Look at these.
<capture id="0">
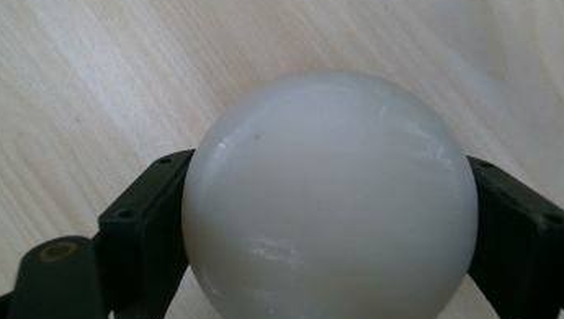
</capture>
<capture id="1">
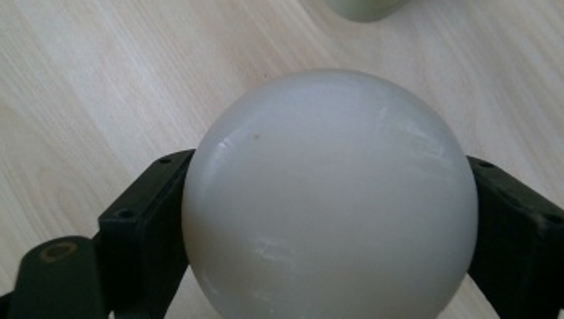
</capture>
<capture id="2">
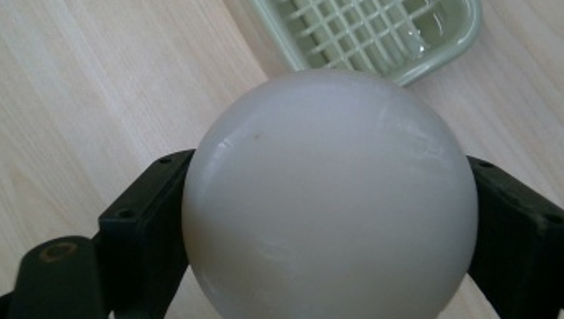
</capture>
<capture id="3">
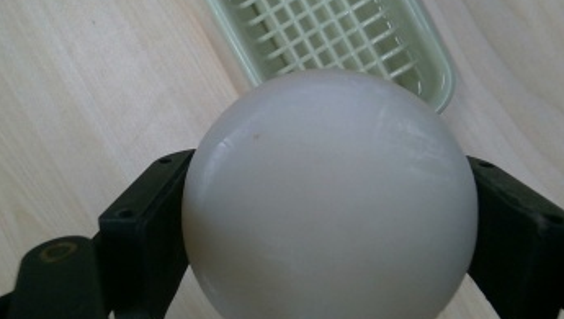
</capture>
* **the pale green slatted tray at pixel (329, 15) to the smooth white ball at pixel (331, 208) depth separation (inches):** 4.3
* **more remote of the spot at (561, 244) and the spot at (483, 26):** spot at (483, 26)
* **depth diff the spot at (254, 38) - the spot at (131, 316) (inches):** 4.1
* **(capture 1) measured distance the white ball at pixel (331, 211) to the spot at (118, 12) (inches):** 6.0
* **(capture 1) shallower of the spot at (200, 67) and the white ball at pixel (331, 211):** white ball at pixel (331, 211)
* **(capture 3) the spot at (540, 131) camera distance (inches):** 7.6
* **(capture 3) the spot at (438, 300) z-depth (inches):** 3.1
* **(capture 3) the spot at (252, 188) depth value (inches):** 2.9
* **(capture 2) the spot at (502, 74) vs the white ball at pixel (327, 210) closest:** white ball at pixel (327, 210)
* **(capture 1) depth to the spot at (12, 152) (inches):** 7.0
